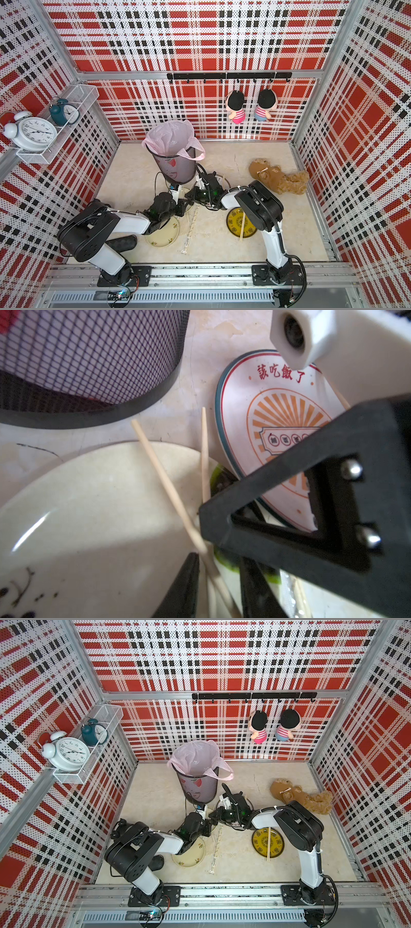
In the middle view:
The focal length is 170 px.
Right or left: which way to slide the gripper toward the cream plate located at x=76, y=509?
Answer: left
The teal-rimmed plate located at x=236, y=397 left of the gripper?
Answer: no
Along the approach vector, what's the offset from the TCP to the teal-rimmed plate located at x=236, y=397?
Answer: 11.5 cm
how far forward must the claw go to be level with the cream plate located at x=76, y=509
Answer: 1.4 cm
